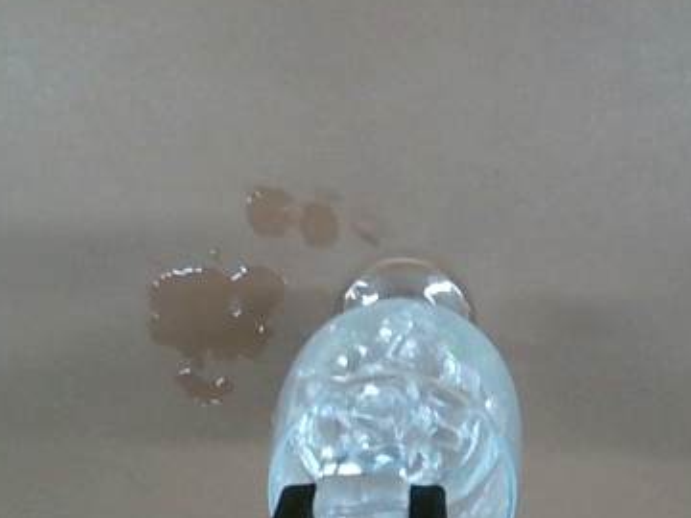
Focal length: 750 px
(1) Report the depth value at the spot at (x=217, y=363). I need it in inches.
Solution: 15.4 inches
(2) Give the depth of the spot at (x=64, y=185) relative to the camera. I need it in inches.
Solution: 15.2 inches
(3) Between the spot at (x=415, y=144) and the spot at (x=104, y=238), what's the distance (inches)?
Solution: 6.5 inches
(4) The spot at (x=321, y=348) and the spot at (x=221, y=135): which is further from the camera?
Solution: the spot at (x=221, y=135)
(5) i need the depth for the spot at (x=104, y=238)
I need it in inches.
Solution: 15.3 inches
(6) i need the depth for the spot at (x=56, y=131)
I need it in inches.
Solution: 15.1 inches
(7) Find the distance between the spot at (x=415, y=144) and the camera. I need it in inches.
Solution: 14.4 inches
(8) What is the true 3D distance from the spot at (x=321, y=348) to the spot at (x=64, y=185) (inches)?
Solution: 8.9 inches
